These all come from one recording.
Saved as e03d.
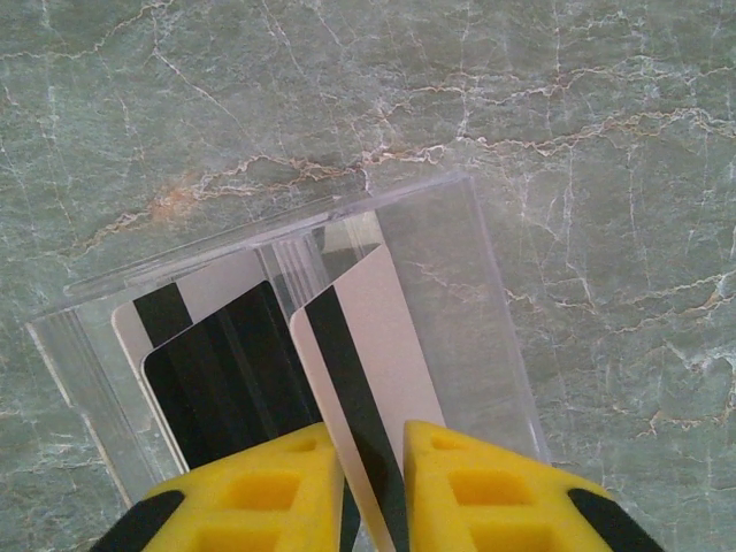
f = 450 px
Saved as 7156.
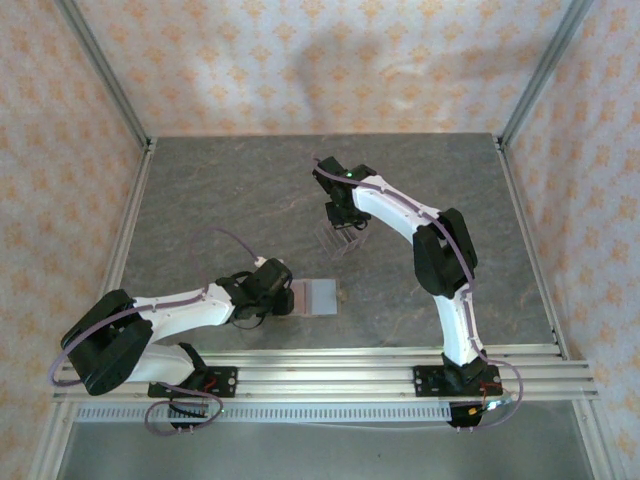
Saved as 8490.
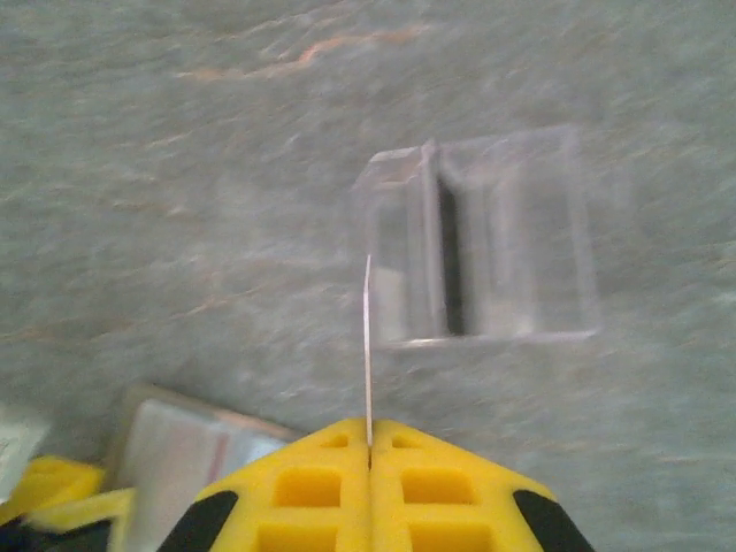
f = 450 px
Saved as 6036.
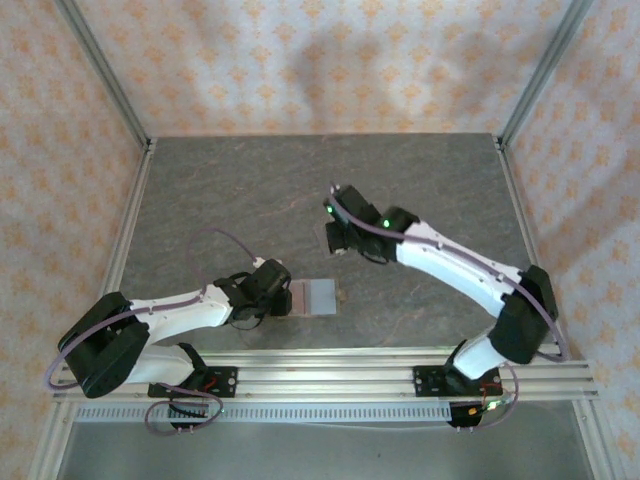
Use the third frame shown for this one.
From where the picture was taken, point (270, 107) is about 0.308 m away.
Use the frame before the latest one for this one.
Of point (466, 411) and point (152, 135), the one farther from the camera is point (152, 135).
